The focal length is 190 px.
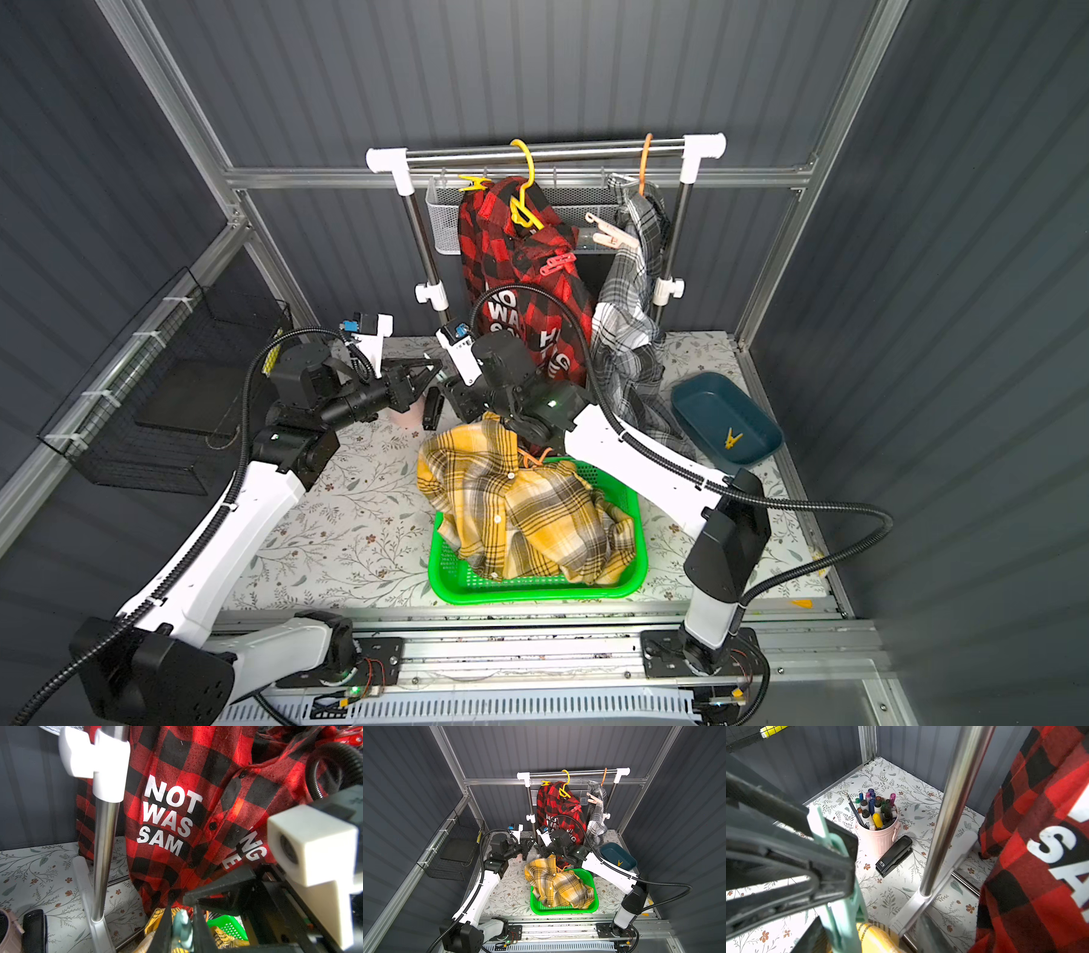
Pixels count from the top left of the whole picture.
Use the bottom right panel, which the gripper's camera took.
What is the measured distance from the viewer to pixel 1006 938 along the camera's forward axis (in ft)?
0.769

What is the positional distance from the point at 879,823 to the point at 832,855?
308 millimetres

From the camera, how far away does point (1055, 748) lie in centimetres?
23.7

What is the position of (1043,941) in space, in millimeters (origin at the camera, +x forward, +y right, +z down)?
(204, 120, 85)

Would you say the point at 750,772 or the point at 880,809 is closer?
the point at 750,772

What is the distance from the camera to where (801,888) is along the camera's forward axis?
0.068 m

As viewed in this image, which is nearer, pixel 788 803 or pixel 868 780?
pixel 788 803

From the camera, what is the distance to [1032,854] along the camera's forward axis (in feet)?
0.667

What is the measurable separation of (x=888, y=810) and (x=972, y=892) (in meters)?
0.226

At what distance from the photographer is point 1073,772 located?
173 millimetres

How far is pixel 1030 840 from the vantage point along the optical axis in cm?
20.0

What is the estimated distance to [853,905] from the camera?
0.082m

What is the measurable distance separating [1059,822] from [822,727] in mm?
581

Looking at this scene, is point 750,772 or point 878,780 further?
point 878,780

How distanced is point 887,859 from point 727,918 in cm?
36.3

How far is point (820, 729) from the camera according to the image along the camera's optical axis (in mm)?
499

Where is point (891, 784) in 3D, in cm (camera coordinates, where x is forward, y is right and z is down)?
(61.1, -5.8, -17.4)

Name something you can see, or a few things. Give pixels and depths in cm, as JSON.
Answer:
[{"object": "pale clothespin", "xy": [848, 939], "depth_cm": 8.1}]
